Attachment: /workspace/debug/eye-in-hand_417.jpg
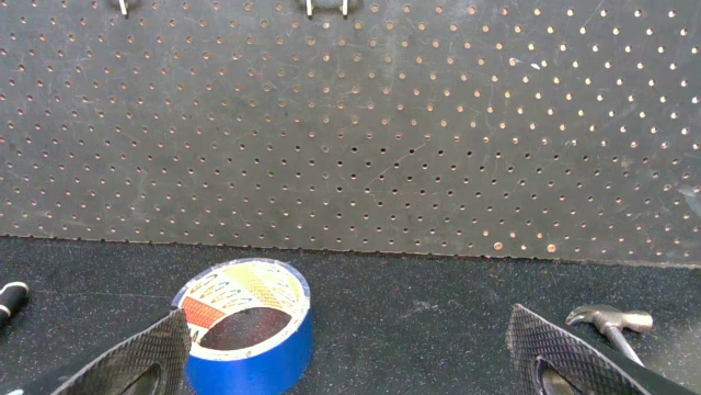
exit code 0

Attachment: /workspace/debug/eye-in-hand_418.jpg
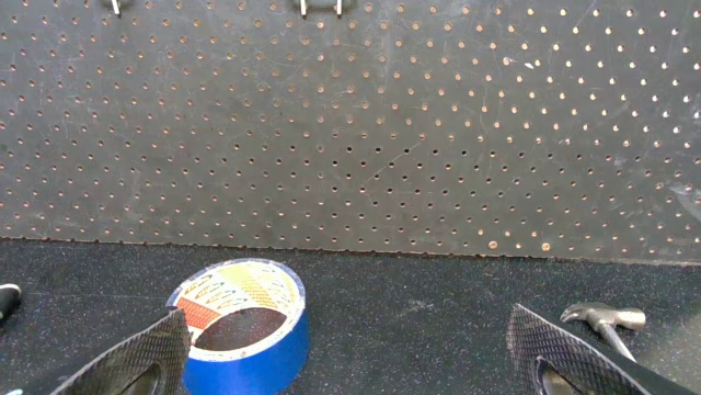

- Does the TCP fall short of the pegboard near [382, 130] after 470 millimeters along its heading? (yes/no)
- No
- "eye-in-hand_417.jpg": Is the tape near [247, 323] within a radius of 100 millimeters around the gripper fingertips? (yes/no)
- No
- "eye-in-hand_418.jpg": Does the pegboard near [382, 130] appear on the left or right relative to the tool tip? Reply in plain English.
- Right.
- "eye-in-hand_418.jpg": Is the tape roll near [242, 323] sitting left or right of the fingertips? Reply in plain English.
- That's left.
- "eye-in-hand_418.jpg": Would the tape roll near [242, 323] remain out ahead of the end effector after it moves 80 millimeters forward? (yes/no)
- Yes
